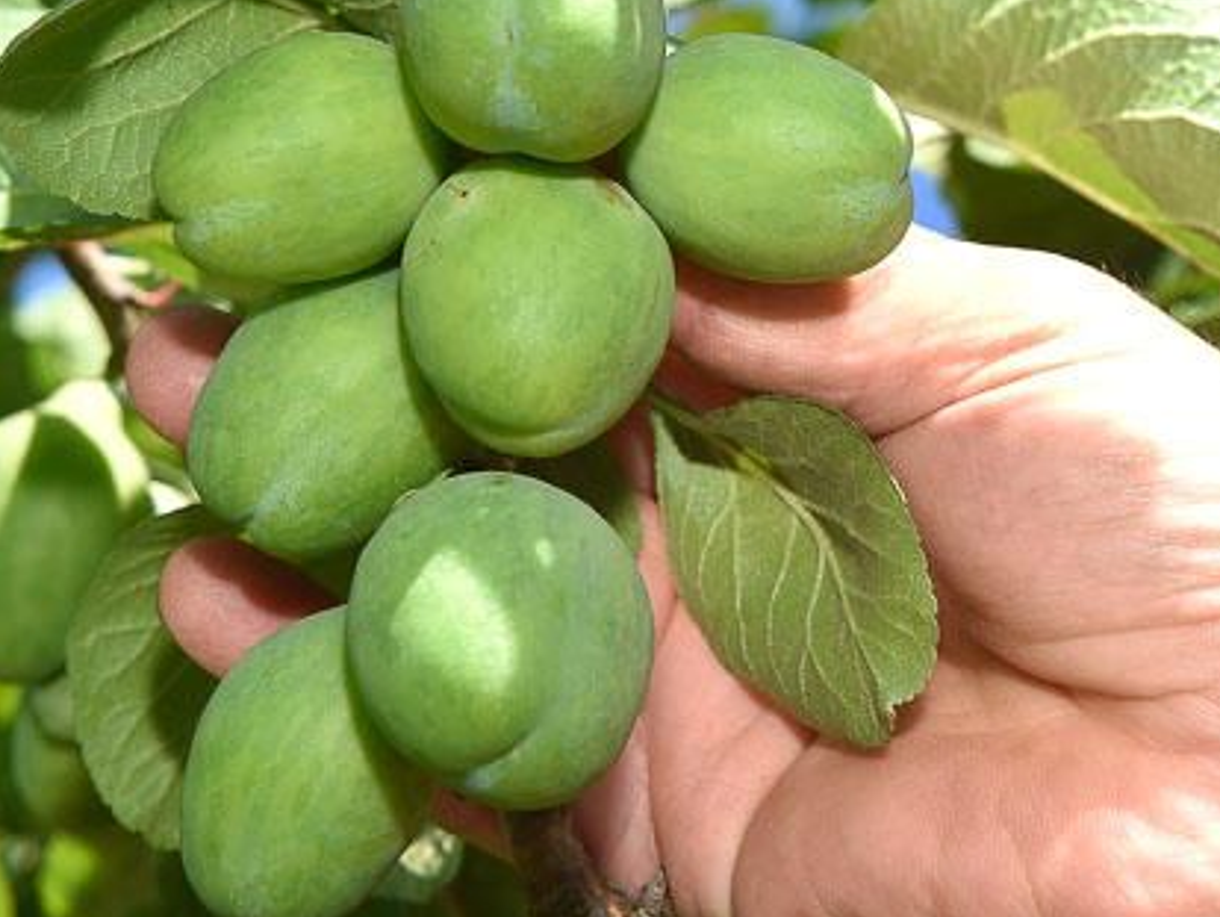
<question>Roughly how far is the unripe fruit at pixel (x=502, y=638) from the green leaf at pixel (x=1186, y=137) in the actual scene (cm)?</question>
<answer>Approximately 13.0 cm</answer>
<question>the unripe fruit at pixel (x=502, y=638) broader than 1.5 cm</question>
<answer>Yep</answer>
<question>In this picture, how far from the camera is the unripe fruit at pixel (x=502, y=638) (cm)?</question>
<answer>Approximately 37.9 cm</answer>
